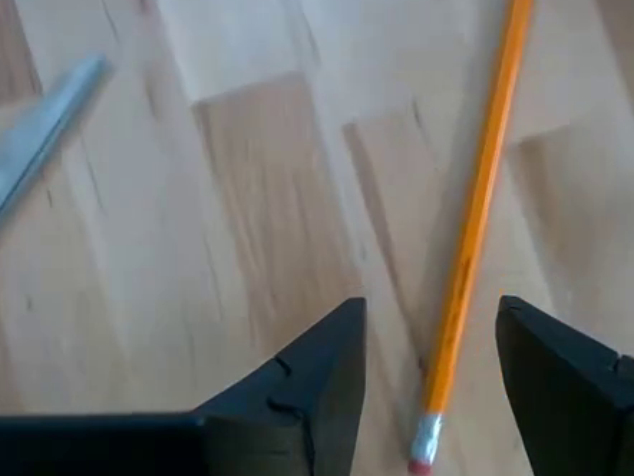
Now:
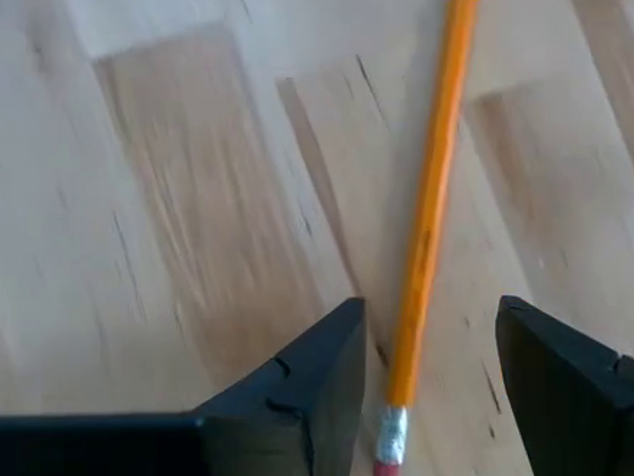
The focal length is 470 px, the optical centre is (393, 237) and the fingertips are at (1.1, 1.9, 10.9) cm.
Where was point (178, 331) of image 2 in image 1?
[250, 330]
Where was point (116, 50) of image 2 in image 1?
[212, 96]
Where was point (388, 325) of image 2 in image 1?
[428, 341]
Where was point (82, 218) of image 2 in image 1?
[178, 234]
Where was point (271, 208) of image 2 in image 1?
[332, 233]
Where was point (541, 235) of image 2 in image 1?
[571, 269]
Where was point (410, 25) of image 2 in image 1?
[461, 73]
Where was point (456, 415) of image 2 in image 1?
[483, 422]
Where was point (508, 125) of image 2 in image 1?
[546, 168]
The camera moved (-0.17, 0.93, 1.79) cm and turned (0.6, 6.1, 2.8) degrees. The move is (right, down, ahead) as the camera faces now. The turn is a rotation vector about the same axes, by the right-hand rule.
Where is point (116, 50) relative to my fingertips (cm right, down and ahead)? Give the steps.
Match in image 1: (212, 96)
Lens distortion: small
Corrected for the turn = (212, 96) rotated by (-0.6, -6.1, -2.8) degrees = (146, 105)
Disparity in y = 105 - 50 = 55 px
Pixels from centre = 105 - 237 = -132 px
Depth = (focal length * move down - pixels from centre * move ahead) / disparity = (470 * 0.93 - (-132) * 1.79) / 55 = (437.1 - (-236.28)) / 55 = 673.38 / 55 = 12.2 cm
Right of the camera = (x - centre x) * depth / focal length = (116 - 393) * 12.2 / 470 = -7.2 cm
Down from the camera = (y - centre y) * depth / focal length = (50 - 237) * 12.2 / 470 = -4.9 cm
From the fingertips = (right, down, depth) - fingertips = (-7.2, -4.9, 12.2) - (1.1, 1.9, 10.9) = (-8.3, -6.8, 1.3) cm
Between the fingers? no
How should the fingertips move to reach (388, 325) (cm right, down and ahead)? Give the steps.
Match in image 1: (428, 341)
Lens distortion: small
Corrected for the turn = (428, 341) rotated by (-0.6, -6.1, -2.8) degrees = (383, 345)
Disparity in y = 345 - 325 = 20 px
Pixels from centre = 345 - 237 = 108 px
Depth = (focal length * move down - pixels from centre * move ahead) / disparity = (470 * 0.93 - 108 * 1.79) / 20 = (437.1 - 193.32) / 20 = 243.78 / 20 = 12.2 cm
Right of the camera = (x - centre x) * depth / focal length = (388 - 393) * 12.2 / 470 = -0.1 cm
Down from the camera = (y - centre y) * depth / focal length = (325 - 237) * 12.2 / 470 = 2.3 cm
From the fingertips = (right, down, depth) - fingertips = (-0.1, 2.3, 12.2) - (1.1, 1.9, 10.9) = (-1.2, 0.4, 1.3) cm
Between the fingers? maybe
